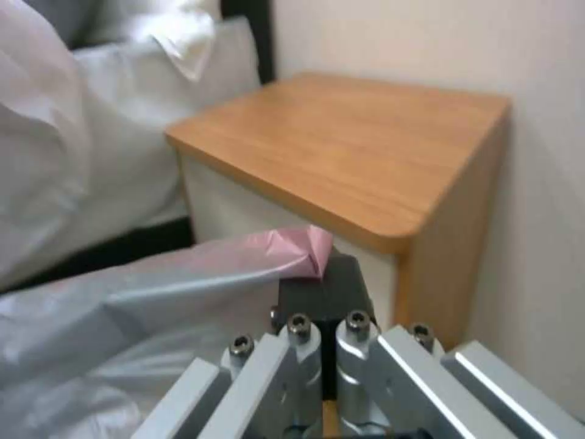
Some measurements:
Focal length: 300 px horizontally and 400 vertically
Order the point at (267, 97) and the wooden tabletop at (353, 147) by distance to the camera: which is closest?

the wooden tabletop at (353, 147)

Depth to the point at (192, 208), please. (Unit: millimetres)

500mm

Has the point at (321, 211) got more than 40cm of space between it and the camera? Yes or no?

no

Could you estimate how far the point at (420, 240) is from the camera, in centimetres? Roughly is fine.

24cm

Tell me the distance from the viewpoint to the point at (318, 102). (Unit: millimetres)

482mm

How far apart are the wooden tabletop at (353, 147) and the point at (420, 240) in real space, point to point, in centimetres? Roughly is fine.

13cm

